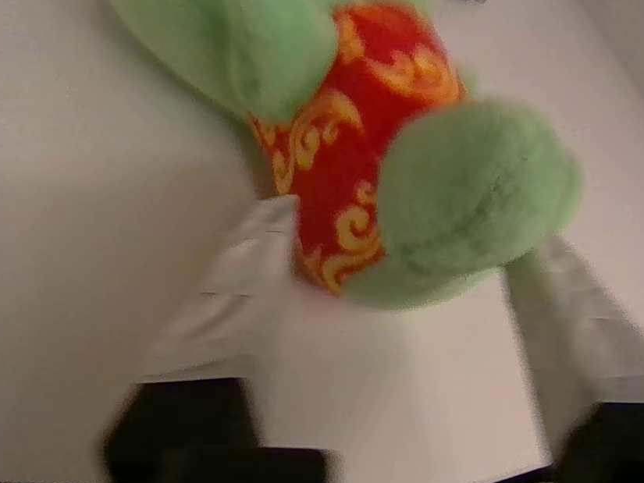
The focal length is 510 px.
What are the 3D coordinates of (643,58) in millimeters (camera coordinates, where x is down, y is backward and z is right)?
(-203, -531, 355)

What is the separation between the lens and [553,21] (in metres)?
0.522

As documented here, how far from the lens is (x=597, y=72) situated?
0.508 m

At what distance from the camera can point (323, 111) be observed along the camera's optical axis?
7.17 inches

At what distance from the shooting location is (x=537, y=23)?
0.488 metres

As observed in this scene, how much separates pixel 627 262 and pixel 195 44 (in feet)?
0.905

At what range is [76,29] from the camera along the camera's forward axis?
195 millimetres

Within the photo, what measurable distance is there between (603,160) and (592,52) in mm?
236

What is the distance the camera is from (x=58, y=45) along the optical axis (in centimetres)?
18.8

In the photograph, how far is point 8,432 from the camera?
4.97 inches

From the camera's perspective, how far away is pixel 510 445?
0.646 feet

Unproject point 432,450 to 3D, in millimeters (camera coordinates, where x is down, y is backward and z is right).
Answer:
(75, -180, 40)

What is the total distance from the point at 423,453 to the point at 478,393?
39 mm

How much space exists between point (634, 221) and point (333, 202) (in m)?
0.271

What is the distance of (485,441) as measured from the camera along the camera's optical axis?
19.3cm

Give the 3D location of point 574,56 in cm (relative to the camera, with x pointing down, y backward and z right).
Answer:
(-18.7, -49.3, 25.5)
